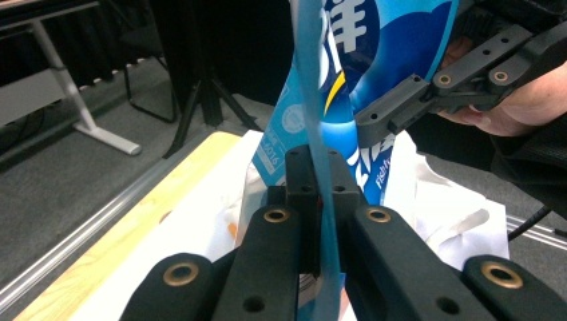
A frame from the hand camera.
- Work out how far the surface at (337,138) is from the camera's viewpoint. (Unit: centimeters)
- approximately 11.1 centimeters
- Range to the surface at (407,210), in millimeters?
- approximately 401 millimeters
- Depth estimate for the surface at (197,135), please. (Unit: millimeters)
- approximately 1612 millimeters
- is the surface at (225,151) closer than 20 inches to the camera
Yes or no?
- no
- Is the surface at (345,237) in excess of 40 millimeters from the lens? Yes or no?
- yes
